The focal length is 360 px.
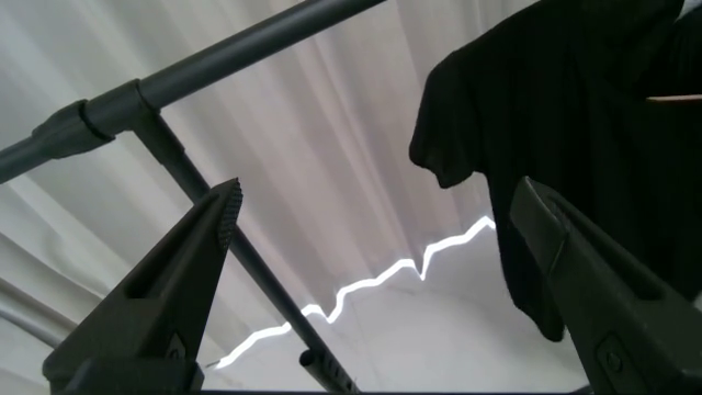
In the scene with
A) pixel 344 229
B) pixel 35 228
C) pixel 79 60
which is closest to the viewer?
pixel 79 60

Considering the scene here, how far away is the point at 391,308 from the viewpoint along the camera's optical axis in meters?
1.388

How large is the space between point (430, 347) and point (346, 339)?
328 mm

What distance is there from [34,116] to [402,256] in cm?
126.7

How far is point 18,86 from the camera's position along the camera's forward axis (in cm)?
84.0

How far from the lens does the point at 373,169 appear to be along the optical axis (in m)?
1.253

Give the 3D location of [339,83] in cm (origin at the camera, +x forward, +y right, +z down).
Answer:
(107.4, -2.4, -35.8)

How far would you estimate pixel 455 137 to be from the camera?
21.31 inches

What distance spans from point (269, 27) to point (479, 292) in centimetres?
123.8

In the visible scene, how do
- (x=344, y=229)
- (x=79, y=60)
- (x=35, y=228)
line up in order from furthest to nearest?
1. (x=344, y=229)
2. (x=35, y=228)
3. (x=79, y=60)

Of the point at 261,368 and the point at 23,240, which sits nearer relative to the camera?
the point at 23,240

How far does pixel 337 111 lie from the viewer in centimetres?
112.0

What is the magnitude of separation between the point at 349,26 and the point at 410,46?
0.199 meters

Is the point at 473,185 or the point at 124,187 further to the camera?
the point at 473,185

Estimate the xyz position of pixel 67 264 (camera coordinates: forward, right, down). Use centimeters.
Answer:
(109.7, -87.7, 19.8)

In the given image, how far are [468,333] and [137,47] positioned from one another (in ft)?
4.246

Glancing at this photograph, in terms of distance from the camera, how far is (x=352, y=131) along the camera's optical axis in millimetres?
1166

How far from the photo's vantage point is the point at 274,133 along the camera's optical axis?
1103 millimetres

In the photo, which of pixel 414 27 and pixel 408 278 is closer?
pixel 414 27

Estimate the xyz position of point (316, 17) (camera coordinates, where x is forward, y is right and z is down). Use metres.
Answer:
(0.304, -0.027, -0.160)

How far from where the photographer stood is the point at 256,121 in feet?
3.506

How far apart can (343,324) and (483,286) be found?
55.7cm

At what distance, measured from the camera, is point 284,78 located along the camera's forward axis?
1.025 m
